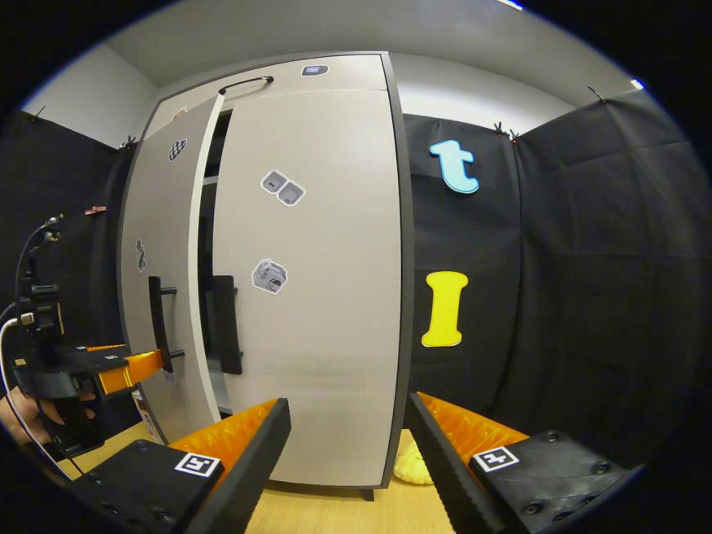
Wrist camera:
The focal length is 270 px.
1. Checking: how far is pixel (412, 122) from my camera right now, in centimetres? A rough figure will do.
I'd say 102 centimetres.
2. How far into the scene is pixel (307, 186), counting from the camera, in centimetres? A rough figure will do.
Roughly 33 centimetres from the viewpoint.
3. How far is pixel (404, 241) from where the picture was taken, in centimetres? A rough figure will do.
Looks like 33 centimetres.
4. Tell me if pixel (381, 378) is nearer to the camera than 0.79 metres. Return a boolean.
True
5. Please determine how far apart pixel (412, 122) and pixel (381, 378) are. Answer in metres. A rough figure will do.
I get 1.18 metres.
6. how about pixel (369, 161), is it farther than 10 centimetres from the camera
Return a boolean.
True
